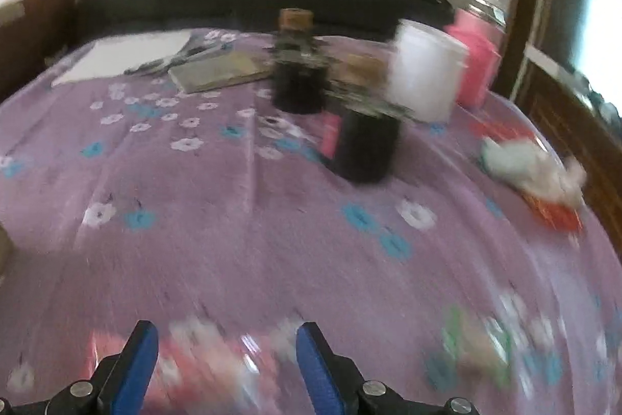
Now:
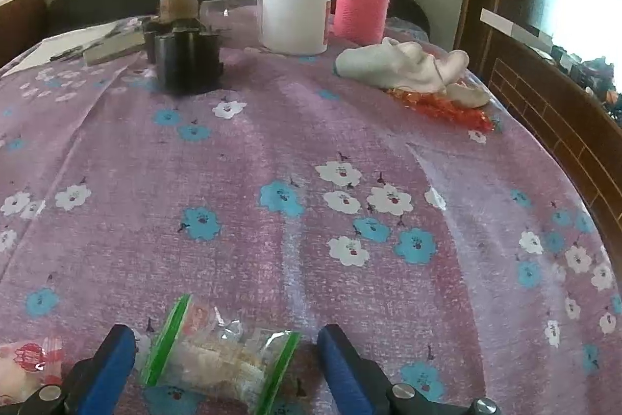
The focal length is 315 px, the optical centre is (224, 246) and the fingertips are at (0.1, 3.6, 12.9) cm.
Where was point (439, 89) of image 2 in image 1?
[560, 199]
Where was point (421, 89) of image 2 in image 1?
[548, 199]
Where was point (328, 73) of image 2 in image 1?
[476, 168]
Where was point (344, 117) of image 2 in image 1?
[507, 237]
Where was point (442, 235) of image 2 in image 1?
[565, 356]
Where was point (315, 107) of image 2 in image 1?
[487, 224]
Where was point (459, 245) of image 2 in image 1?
[571, 361]
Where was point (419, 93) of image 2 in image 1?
[546, 202]
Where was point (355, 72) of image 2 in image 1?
[501, 173]
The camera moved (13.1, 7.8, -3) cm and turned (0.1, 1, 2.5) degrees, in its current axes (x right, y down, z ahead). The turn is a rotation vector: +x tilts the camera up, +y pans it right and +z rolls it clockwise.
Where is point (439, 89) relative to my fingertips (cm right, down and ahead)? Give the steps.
In image 1: (560, 199)
Lens distortion: too large to triangulate
Depth by eye: about 20.4 cm
Right of the camera: about 19.0 cm
Down from the camera: about -13.8 cm
Offset = (right, down, depth) - fingertips = (19.0, -13.8, 20.4) - (0.1, 3.6, 12.9) = (18.9, -17.4, 7.5) cm
Would the fingertips close on that exact spot? no
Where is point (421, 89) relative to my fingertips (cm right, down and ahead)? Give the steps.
In image 1: (548, 199)
Lens distortion: too large to triangulate
Depth by eye: about 21.3 cm
Right of the camera: about 17.4 cm
Down from the camera: about -13.9 cm
Offset = (right, down, depth) - fingertips = (17.4, -13.9, 21.3) - (0.1, 3.6, 12.9) = (17.3, -17.5, 8.4) cm
Would the fingertips close on that exact spot? no
